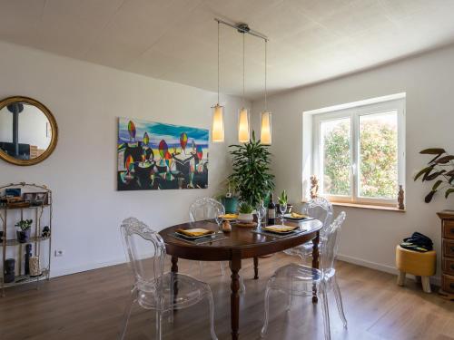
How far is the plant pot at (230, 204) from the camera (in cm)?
455.9
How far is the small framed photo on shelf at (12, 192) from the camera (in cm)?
291.4
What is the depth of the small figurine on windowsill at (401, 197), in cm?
340.0
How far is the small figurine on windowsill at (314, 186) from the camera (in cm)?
437.1
